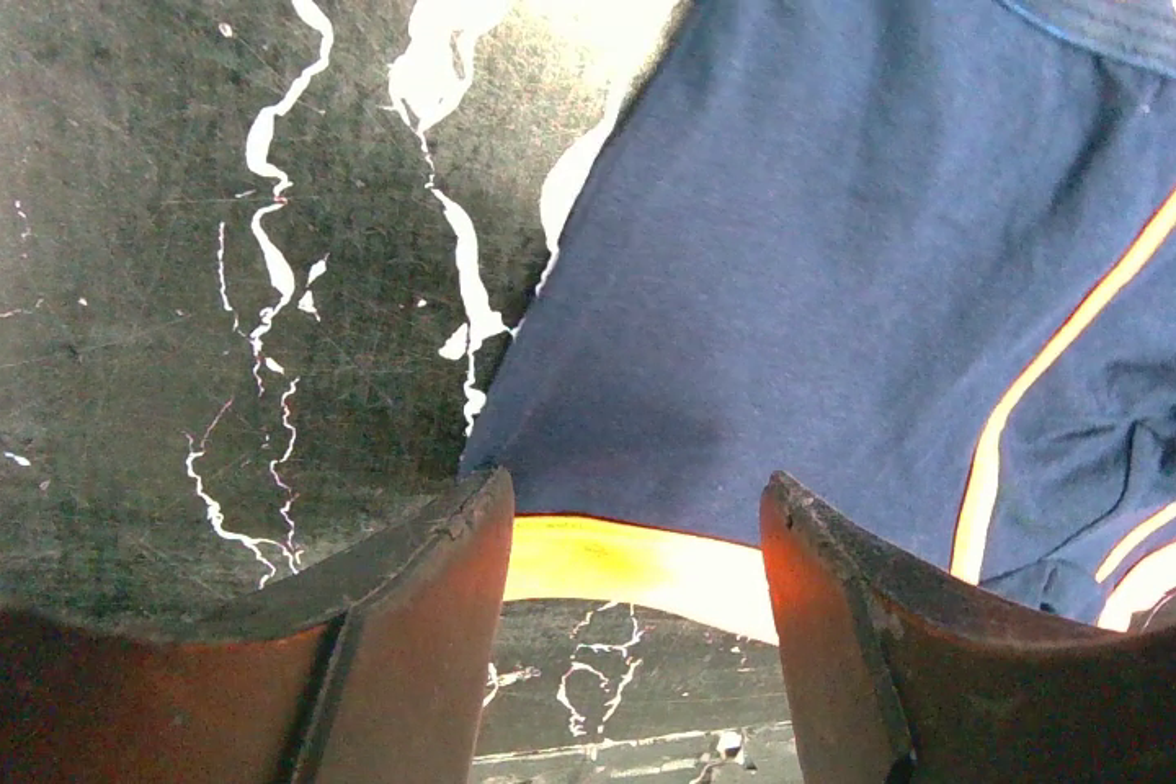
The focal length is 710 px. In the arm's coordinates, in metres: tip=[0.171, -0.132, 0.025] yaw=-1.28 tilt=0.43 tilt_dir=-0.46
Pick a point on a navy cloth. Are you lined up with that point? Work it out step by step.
Navy cloth: pixel (889, 170)
Going straight down, the gripper lands at: (616, 449)
Error right in the image ~ 0.057 m
Error up in the image ~ 0.058 m
Image right, in the arm's axes = (cos(yaw), sin(yaw)) = (cos(-1.28), sin(-1.28)) = (0.287, -0.958)
Image up, in the arm's axes = (-sin(yaw), cos(yaw)) = (0.958, 0.287)
Move = error right * image right + error up * image up = 0.057 * (0.287, -0.958) + 0.058 * (0.958, 0.287) = (0.072, -0.038) m
Goal = tip + move = (0.171, -0.132) + (0.072, -0.038) = (0.243, -0.170) m
Distance to move = sqrt(0.072**2 + (-0.038)**2) = 0.081 m
Lined up (within 0.02 m)? 0.081 >= 0.02, so no
